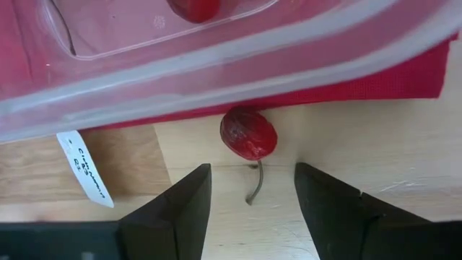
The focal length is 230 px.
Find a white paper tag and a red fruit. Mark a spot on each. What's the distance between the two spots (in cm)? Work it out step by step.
White paper tag: pixel (69, 138), depth ≈ 12.6 cm
Red fruit: pixel (198, 11), depth ≈ 8.5 cm
Offset in the image plane ≈ 8.9 cm
Depth offset = 12.6 - 8.5 = 4.1 cm
Distance = √(offset in the image plane² + depth offset²) = √(8.9² + 4.1²) = 9.8 cm
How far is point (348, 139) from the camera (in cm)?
9.9
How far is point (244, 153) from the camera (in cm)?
9.5
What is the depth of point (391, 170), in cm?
9.8
